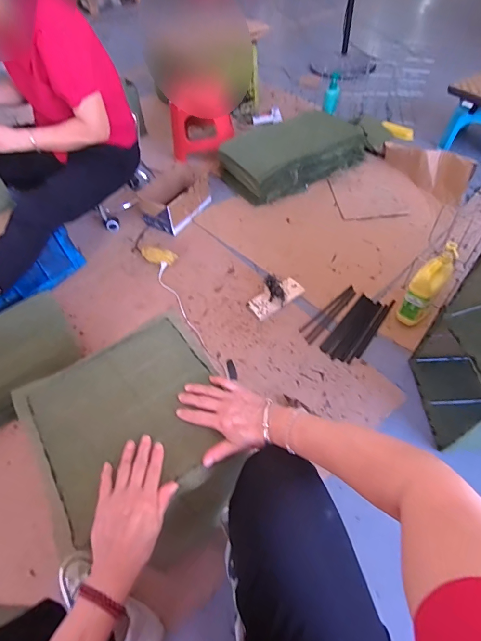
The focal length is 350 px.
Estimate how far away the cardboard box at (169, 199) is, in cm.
147.1
